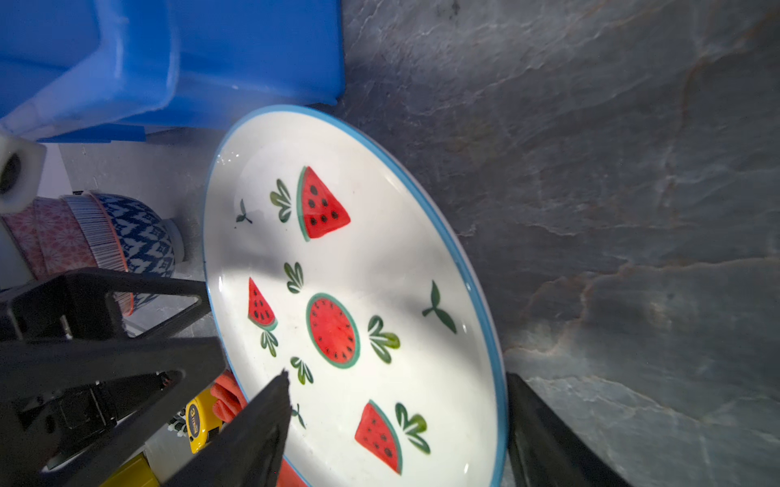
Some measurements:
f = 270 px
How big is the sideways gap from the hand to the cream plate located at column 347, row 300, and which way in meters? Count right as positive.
-0.022
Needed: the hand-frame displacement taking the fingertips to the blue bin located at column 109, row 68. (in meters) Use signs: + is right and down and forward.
-0.073, -0.092, 0.021
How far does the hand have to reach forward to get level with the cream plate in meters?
0.050
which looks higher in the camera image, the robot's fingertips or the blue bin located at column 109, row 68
the blue bin located at column 109, row 68
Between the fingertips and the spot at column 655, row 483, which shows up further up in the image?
the fingertips
